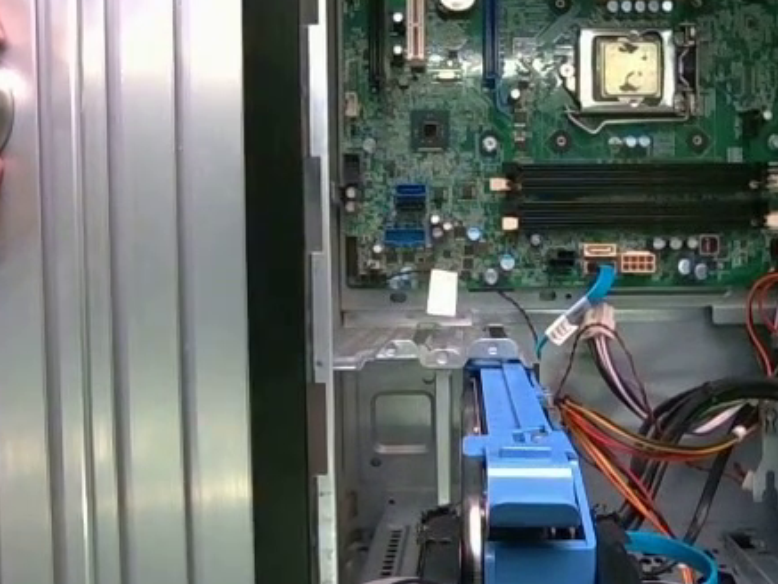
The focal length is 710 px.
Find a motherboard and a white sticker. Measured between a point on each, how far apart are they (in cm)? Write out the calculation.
Motherboard: at (565, 11), depth ≈ 38.6 cm
White sticker: at (442, 282), depth ≈ 34.0 cm
Difference in the image plane ≈ 16.2 cm
Depth difference = 38.6 − 34.0 = 4.6 cm
Straight-line distance = √(difference in the image plane² + depth difference²) = √(16.2² + 4.6²) = 16.8 cm
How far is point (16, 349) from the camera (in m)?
0.41
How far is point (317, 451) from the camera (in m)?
0.24
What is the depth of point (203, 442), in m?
0.41
